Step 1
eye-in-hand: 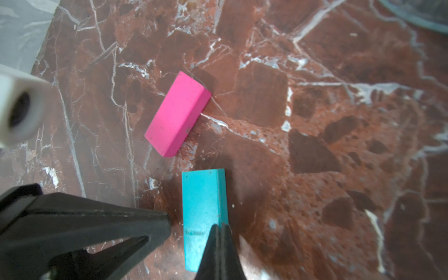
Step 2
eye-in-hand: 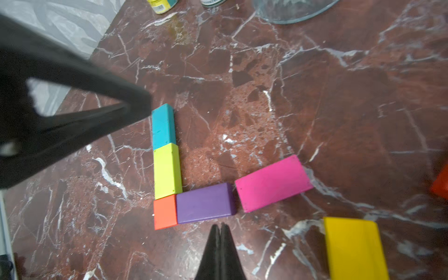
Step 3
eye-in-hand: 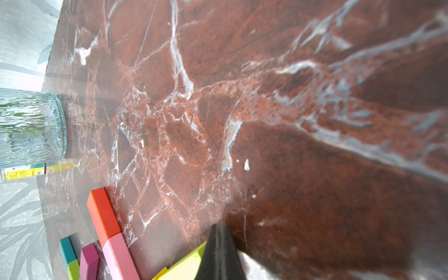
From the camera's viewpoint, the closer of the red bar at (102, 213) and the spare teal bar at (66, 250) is the red bar.
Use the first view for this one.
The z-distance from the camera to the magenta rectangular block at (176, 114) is 12 cm.
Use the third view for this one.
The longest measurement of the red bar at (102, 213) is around 6 cm.
